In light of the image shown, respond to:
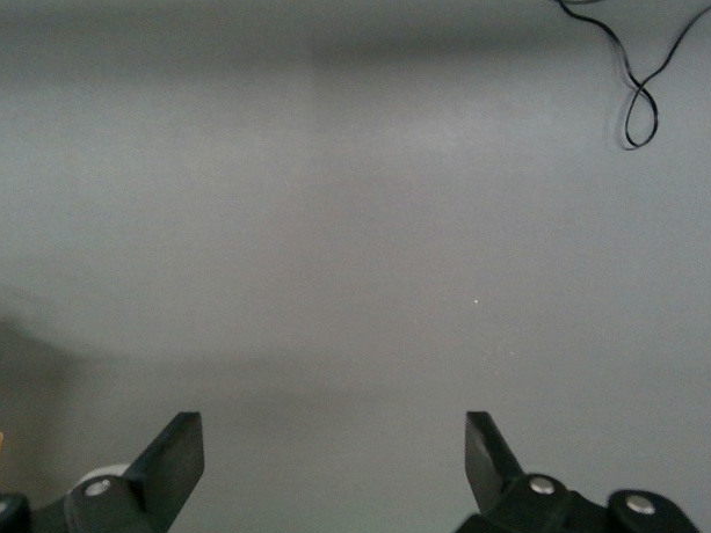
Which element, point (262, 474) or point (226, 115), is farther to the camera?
point (262, 474)

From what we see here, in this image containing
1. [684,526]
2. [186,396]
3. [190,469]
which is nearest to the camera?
[684,526]

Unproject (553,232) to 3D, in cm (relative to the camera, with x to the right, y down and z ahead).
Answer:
(25.7, -4.4, 58.1)

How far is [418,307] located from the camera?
1.967 feet

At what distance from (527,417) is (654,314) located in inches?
8.54

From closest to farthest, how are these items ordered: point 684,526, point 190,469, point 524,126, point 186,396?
point 684,526 < point 190,469 < point 524,126 < point 186,396

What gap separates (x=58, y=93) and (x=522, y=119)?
1.970 ft

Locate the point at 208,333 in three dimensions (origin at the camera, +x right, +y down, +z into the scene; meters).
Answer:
(-0.202, 0.092, 0.615)

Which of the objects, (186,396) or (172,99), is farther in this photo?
(186,396)

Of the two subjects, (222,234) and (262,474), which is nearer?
(222,234)

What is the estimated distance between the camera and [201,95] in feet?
1.889

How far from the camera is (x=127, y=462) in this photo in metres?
0.644

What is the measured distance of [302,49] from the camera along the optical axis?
564 millimetres

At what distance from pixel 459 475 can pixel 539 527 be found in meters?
0.598

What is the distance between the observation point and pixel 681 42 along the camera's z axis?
546 millimetres

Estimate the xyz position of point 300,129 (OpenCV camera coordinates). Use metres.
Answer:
(-0.070, -0.176, 0.576)

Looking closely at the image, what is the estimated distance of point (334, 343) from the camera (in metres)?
0.610

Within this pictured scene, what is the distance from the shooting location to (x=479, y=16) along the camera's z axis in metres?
0.552

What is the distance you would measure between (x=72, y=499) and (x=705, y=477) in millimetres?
787

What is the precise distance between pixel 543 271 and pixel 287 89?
0.407 meters

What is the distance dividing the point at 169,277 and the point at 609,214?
1.921ft

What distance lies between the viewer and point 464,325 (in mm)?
600

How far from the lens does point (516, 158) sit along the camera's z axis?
571 millimetres
